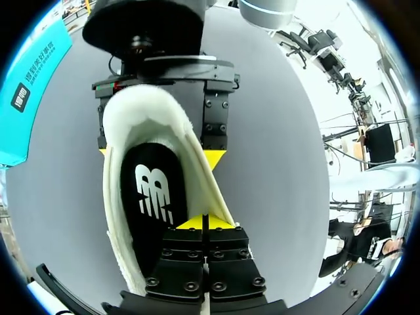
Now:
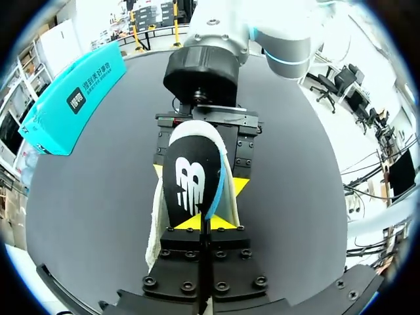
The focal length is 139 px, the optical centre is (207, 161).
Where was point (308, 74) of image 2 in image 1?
[279, 31]
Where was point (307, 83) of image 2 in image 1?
[277, 38]
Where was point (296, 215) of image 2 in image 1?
[275, 180]
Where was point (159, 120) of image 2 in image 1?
[97, 90]
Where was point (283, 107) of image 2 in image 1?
[254, 59]
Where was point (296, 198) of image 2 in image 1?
[274, 161]
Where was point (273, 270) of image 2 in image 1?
[258, 240]
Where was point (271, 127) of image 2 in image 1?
[240, 80]
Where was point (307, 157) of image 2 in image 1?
[283, 115]
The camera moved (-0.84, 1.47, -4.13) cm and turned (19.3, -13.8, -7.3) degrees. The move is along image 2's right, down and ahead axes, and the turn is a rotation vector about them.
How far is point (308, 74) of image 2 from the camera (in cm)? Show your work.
In image 1: (279, 31)
Lens distortion: too large to triangulate
Depth by eye ≈ 211.0 cm
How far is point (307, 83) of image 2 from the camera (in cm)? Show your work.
In image 1: (277, 38)
Lens distortion: too large to triangulate
Depth by eye ≈ 201.5 cm
